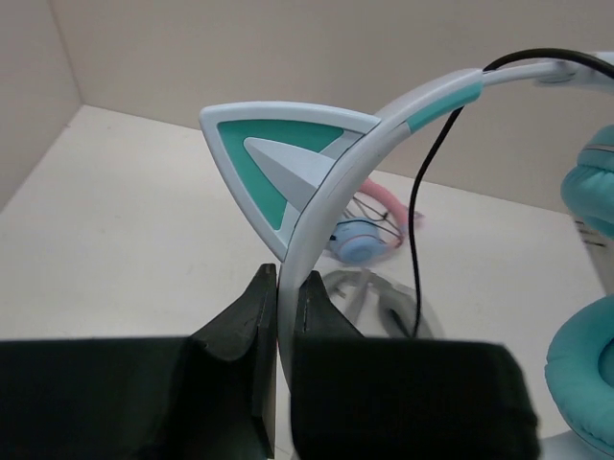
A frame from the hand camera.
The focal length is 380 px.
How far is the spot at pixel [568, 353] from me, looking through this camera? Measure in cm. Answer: 16.6 cm.
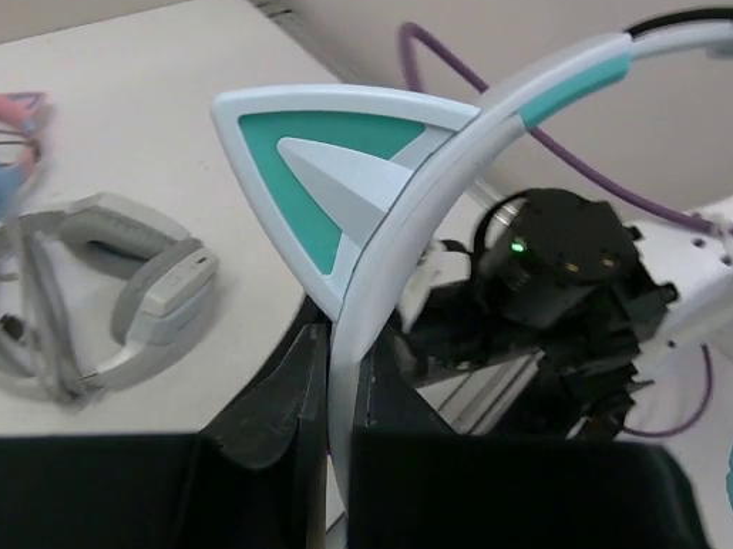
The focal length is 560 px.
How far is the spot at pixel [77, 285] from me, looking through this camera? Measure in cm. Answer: 55.3 cm.
